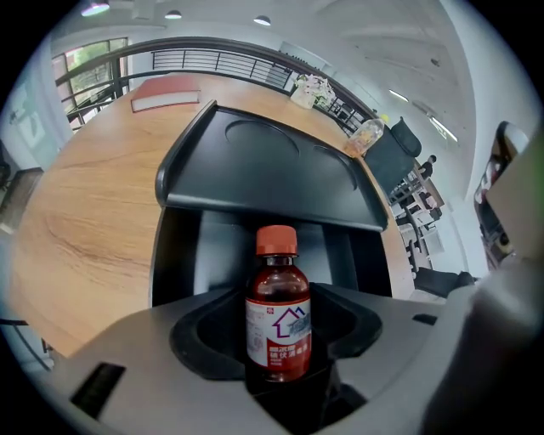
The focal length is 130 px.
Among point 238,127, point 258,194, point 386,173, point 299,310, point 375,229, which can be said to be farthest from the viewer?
point 386,173

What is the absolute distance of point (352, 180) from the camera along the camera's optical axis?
0.164 m

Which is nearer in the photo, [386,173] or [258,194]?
[258,194]

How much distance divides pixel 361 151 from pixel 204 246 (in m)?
0.573

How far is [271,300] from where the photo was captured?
69mm

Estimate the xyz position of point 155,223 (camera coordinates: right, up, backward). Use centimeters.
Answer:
(-12.8, -0.3, -10.8)

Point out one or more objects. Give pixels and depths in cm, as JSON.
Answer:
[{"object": "black box", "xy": [218, 255], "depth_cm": 11.5}, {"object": "small brown bottle", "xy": [279, 319], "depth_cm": 6.4}]

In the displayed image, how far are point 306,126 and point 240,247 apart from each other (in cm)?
47.5

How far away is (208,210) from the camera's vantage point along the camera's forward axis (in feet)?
0.245

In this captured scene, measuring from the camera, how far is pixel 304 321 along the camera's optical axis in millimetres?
68

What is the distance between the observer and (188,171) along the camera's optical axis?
74 mm

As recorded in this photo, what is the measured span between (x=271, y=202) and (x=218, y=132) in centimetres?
8.8

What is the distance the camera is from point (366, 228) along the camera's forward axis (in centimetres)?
13.1

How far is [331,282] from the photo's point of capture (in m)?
0.148

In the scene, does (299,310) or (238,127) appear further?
(238,127)

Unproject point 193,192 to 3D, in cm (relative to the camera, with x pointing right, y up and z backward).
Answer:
(-5.0, 1.7, -7.0)

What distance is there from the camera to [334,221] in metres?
0.111
